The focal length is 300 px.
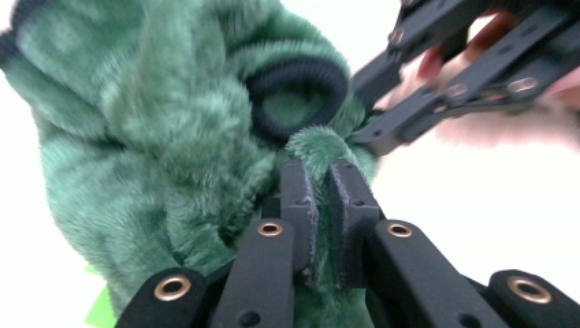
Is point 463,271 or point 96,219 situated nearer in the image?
point 96,219

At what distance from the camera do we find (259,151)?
0.121m

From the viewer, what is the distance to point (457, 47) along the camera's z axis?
0.546 feet

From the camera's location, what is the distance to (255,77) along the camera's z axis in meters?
0.113

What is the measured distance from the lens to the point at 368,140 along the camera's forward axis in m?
0.136

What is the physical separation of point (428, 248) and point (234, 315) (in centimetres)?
4.2

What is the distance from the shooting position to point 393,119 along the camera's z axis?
13.2cm

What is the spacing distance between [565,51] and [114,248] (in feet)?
0.564

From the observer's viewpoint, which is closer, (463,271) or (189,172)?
(189,172)

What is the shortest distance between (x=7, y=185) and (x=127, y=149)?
68 mm

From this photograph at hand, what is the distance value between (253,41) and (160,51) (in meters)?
0.035

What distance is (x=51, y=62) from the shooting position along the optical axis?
0.298 ft

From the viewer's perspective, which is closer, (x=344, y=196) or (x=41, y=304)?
(x=344, y=196)

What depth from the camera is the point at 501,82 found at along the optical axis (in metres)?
0.120

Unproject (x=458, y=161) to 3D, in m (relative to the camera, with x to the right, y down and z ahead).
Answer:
(0.103, -0.001, 0.181)

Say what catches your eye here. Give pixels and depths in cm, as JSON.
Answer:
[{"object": "green garment", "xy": [170, 137], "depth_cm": 9.8}]

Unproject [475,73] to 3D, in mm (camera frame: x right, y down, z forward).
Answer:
(77, -38, 122)

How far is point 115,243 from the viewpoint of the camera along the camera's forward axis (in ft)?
0.316
